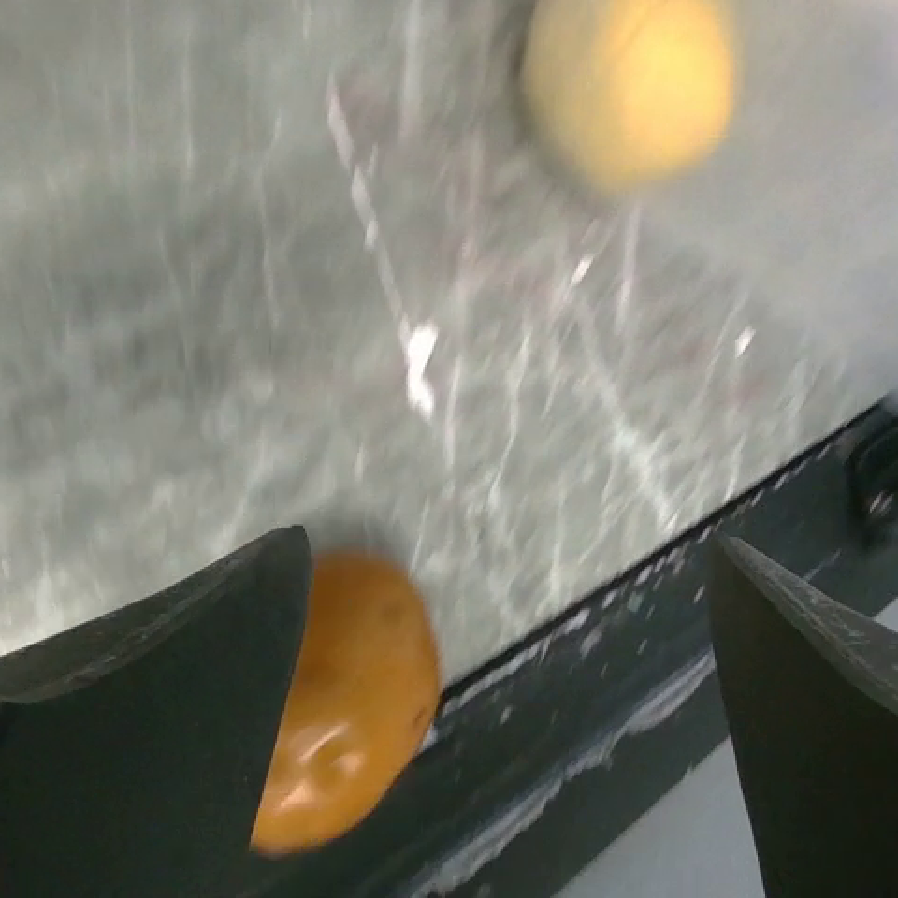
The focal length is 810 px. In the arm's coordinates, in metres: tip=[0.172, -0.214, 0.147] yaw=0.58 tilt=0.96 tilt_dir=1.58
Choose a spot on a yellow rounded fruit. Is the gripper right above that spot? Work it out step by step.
Yellow rounded fruit: at (627, 70)
Spot straight below the gripper: (254, 462)
Gap right in the picture ≈ 0.094 m
Gap up in the picture ≈ 0.122 m
Picture right, in the arm's axes = (cos(yaw), sin(yaw)) = (cos(0.58), sin(0.58)) = (0.836, 0.548)
Picture up, in the arm's axes = (-sin(yaw), cos(yaw)) = (-0.548, 0.836)
Move = gap right × picture right + gap up × picture up = 0.094 × (0.836, 0.548) + 0.122 × (-0.548, 0.836) = (0.012, 0.154) m
Target = tip + move = (0.172, -0.214) + (0.012, 0.154) = (0.184, -0.060) m
Distance to move = √(0.012² + 0.154²) = 0.154 m
Lined up (within 0.02 m)? 0.154 ≥ 0.02, so no
